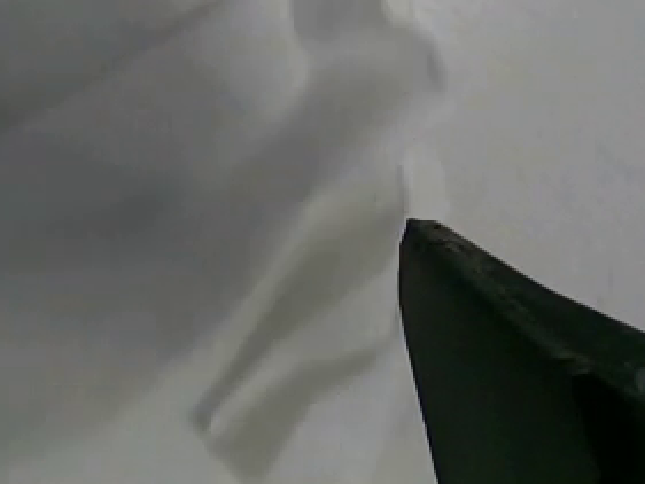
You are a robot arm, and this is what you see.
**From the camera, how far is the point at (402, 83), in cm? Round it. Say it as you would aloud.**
twenty-two centimetres

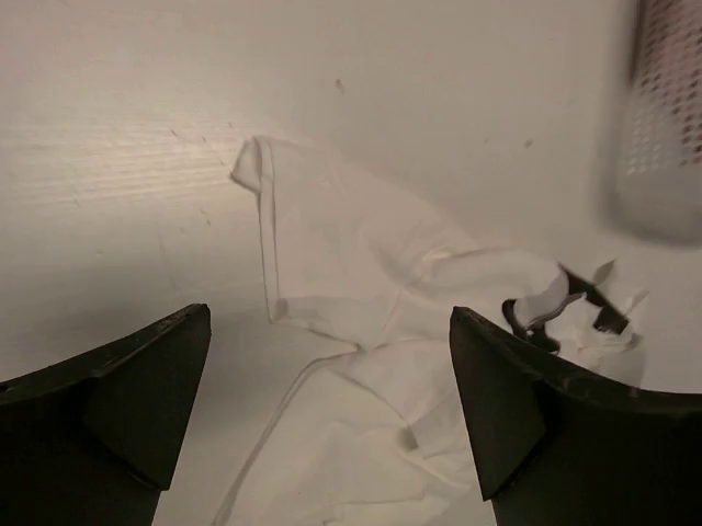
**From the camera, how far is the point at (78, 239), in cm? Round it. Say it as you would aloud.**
twenty-five centimetres

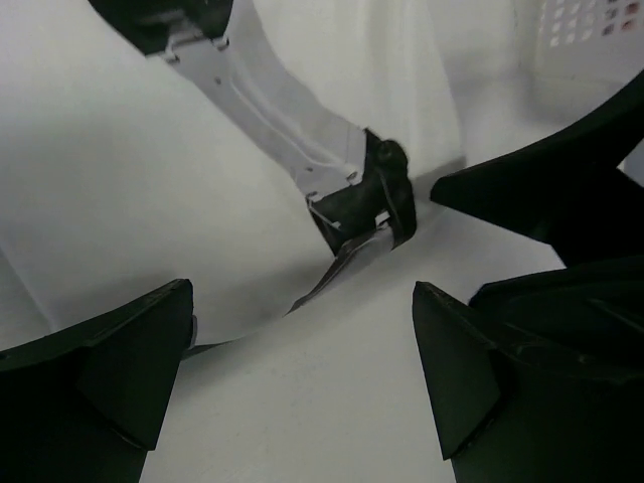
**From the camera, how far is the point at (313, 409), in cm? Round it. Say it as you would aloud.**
twenty-eight centimetres

